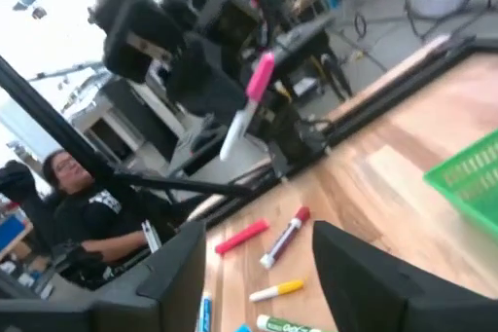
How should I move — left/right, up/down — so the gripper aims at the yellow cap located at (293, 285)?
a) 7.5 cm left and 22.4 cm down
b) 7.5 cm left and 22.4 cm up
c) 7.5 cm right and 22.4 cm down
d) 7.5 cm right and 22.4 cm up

c)

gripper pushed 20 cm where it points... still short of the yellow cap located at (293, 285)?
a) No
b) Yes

b)

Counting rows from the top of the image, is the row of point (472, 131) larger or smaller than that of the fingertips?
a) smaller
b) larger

a)

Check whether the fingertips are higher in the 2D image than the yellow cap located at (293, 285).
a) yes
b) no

a)

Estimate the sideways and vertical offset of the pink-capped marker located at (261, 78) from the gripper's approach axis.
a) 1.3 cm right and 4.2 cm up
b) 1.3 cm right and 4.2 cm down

a)

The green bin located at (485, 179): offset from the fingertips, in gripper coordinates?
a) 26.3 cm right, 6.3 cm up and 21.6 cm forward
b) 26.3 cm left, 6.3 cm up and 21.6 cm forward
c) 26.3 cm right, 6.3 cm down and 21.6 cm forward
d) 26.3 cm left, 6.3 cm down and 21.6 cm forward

c)

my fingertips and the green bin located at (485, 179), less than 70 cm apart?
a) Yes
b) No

a)

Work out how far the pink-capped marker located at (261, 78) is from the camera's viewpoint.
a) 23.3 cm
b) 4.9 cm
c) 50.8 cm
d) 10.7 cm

a)

